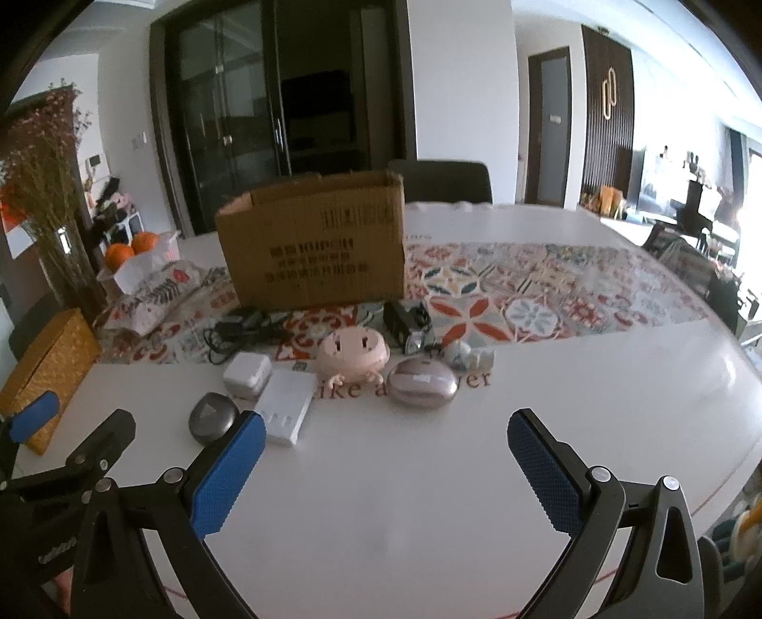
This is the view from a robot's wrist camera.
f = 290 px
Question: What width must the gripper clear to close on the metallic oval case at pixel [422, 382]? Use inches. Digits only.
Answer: 2.5

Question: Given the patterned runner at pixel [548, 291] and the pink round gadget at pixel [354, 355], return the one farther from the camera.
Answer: patterned runner

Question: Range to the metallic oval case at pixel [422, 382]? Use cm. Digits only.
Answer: 24.5

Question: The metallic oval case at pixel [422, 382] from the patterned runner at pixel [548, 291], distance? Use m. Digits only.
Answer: 0.284

